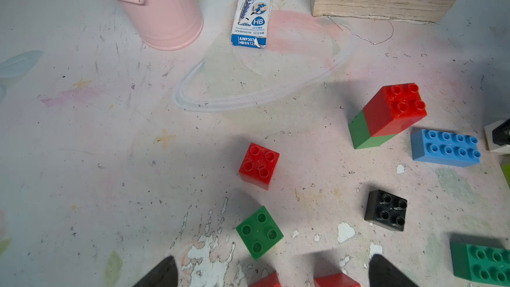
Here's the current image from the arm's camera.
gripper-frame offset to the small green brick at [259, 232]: Left 0.012 m; down 0.054 m; forward 0.061 m.
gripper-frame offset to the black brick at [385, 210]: Right 0.117 m; down 0.058 m; forward 0.091 m.
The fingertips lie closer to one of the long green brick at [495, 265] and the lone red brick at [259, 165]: the lone red brick.
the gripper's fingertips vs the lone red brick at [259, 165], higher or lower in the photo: Lower.
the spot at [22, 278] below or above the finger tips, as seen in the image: Below.
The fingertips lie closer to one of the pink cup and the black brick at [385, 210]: the black brick.
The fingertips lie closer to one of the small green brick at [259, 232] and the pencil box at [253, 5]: the small green brick.
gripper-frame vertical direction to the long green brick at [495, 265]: Down.
